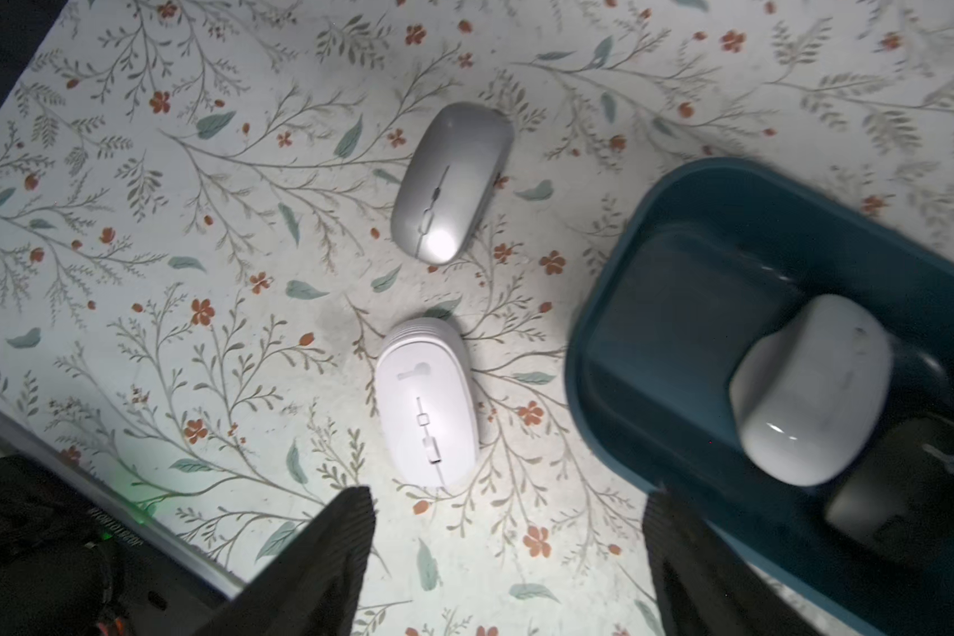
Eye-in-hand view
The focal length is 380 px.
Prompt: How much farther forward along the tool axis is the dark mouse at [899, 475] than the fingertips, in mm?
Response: 80 mm.

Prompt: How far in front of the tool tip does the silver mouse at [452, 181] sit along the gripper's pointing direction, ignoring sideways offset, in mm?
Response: 186 mm.

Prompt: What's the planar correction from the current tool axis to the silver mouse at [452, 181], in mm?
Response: Left by 41 mm and up by 39 mm.

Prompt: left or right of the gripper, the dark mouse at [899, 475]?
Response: Right.

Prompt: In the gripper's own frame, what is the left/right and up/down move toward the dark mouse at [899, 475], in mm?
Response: Right by 209 mm and down by 86 mm.

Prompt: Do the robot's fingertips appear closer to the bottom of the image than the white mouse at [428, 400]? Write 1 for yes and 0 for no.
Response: 1.

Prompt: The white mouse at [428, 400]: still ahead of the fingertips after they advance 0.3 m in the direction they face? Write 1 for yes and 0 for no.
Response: 0

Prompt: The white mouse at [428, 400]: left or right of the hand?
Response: Left.

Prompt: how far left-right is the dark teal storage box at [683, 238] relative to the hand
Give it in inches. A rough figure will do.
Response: Right by 4 in.

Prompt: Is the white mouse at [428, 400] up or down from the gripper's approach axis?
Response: Down.

